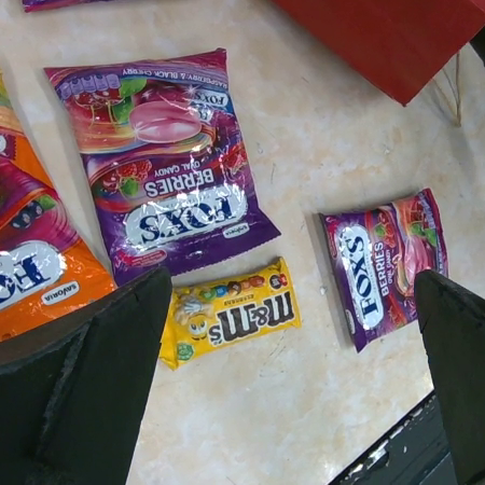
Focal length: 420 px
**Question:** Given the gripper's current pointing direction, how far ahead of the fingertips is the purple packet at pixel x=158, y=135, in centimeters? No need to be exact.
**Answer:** around 17 centimeters

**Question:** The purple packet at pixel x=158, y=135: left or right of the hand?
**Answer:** left

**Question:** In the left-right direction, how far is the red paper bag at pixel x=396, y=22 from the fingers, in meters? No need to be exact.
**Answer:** 0.07 meters to the right

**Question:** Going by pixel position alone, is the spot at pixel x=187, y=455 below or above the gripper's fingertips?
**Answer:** below

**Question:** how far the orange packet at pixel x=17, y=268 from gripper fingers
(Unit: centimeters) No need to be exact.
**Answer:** around 20 centimeters

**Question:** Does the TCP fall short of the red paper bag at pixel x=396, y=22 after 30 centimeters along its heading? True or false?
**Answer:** false

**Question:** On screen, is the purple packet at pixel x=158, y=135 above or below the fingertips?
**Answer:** above

